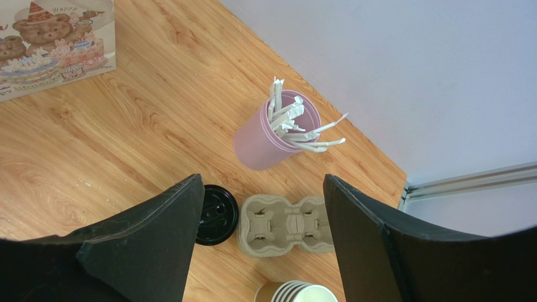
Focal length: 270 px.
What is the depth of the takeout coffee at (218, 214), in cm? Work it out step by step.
Real size ≈ 8.5 cm
Edges: (214, 245), (223, 188)
Size in the image = √((223 − 214)² + (245 − 188)²) = 58 px
Depth = focal length × real size / size in the image = 270 × 8.5 / 58 = 39.6 cm
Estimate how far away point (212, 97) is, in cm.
56.4
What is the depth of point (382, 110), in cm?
64.1
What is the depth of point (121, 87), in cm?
49.0
